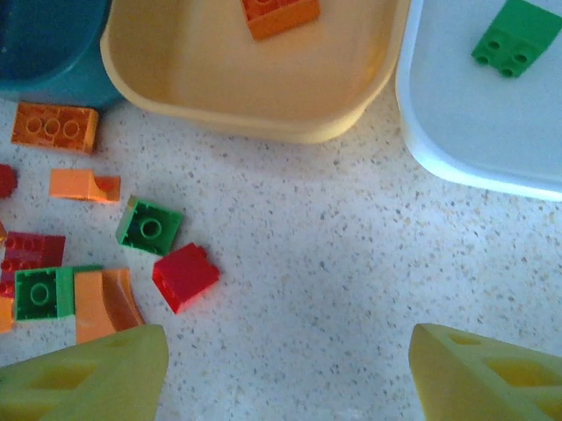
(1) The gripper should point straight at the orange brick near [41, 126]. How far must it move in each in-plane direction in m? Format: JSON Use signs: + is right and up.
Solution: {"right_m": -0.178, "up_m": 0.020}
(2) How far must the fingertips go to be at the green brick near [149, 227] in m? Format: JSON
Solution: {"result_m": 0.168}
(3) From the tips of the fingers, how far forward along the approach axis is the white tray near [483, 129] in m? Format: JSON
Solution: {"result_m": 0.144}
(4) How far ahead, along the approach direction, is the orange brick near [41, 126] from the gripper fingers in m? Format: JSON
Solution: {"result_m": 0.181}
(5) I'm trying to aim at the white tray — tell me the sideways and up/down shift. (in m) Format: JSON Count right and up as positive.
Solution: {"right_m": 0.122, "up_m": 0.026}
